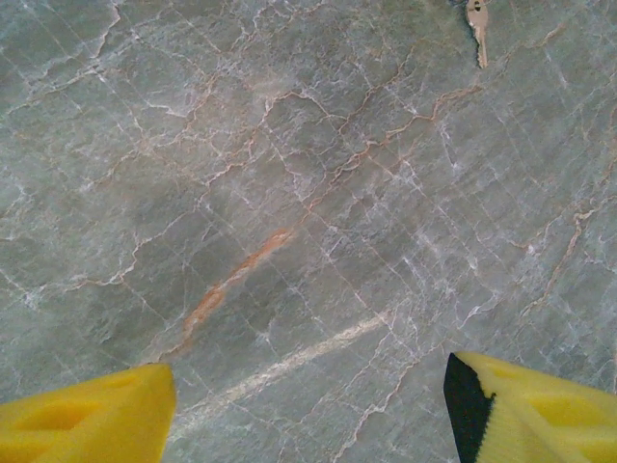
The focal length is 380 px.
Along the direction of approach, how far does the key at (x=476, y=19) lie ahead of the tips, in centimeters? Still 12.7cm.
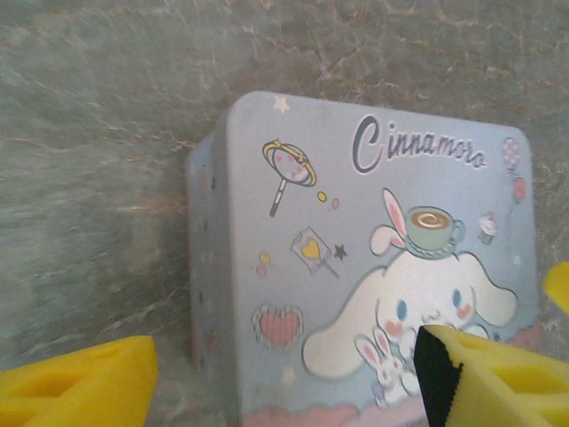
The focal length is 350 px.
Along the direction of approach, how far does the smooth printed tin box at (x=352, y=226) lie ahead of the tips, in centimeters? Still 4.8cm.
